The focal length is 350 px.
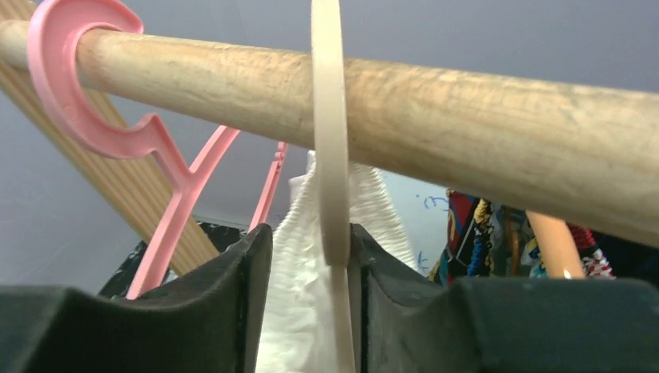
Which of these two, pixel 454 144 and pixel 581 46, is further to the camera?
pixel 581 46

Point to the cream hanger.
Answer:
(327, 114)

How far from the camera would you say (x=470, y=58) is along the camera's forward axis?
1.468 ft

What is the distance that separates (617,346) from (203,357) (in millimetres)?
62

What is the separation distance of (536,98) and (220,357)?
0.272 feet

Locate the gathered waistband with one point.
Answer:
[295, 266]

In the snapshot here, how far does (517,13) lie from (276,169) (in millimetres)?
329

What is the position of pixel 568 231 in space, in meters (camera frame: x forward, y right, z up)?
(0.135, 0.093, -0.018)

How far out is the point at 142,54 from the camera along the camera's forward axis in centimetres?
12.5

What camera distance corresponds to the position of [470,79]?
74mm

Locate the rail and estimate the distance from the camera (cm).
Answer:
(483, 106), 7.0 cm

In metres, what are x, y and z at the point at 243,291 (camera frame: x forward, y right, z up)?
(0.094, -0.023, -0.029)

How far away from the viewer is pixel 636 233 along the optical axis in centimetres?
6.3

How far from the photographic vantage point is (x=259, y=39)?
0.51 m

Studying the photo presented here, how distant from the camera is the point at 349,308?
0.13 m

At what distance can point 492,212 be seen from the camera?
239 millimetres

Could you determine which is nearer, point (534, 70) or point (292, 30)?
point (534, 70)

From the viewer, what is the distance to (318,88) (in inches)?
3.21

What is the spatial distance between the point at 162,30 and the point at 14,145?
13.72 inches

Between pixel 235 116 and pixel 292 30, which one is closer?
pixel 235 116

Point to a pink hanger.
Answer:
[57,82]
